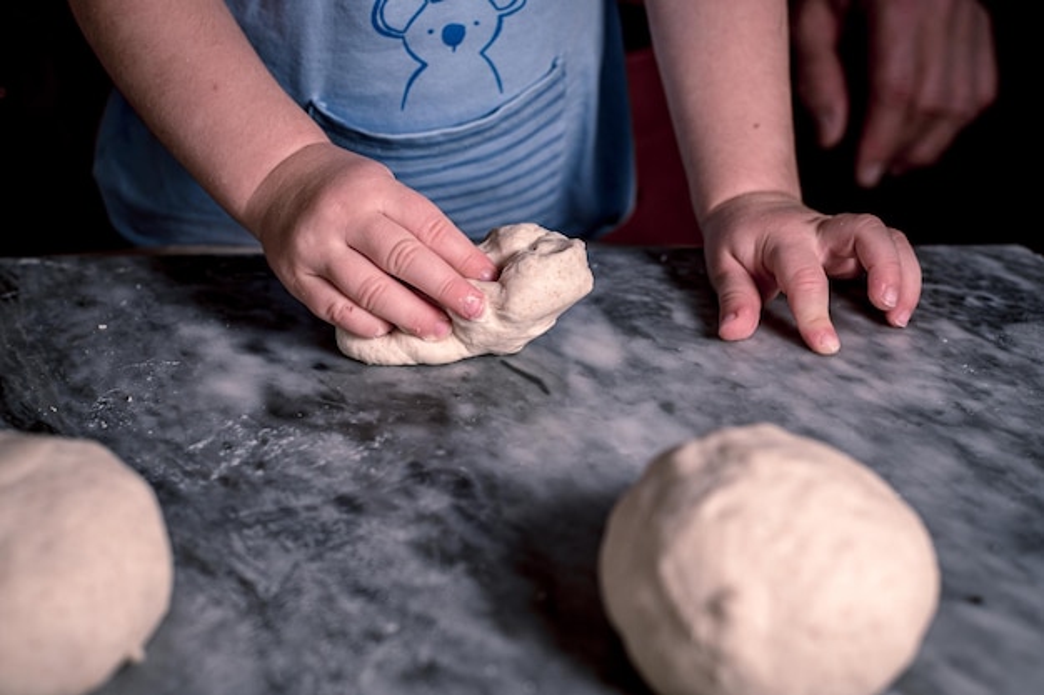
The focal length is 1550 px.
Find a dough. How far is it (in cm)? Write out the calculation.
Position in the image: (507, 304)
Endpoints: (371, 364), (584, 254)
Size in the image = sqrt((584 - 371)^2 + (364 - 254)^2) = 240 px
Actual size ≈ 10.0 cm
Depth = focal length * actual size / size in the image = 1550 * 10.0 / 240 = 64.6 cm
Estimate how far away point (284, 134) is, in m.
0.679
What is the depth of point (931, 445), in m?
0.618
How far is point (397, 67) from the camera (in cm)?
76.5
